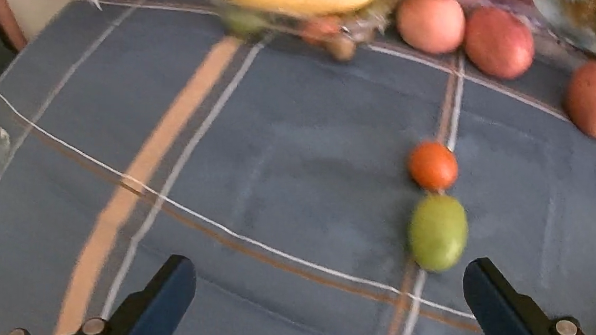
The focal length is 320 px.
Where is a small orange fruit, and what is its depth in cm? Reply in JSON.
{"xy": [433, 165], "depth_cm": 22.2}
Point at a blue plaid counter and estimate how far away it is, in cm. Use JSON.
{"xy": [268, 161], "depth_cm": 24.8}
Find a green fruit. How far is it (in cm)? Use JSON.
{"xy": [438, 232], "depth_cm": 19.0}
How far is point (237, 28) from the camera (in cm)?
31.2
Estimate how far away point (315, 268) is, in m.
0.208
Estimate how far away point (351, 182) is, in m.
0.241
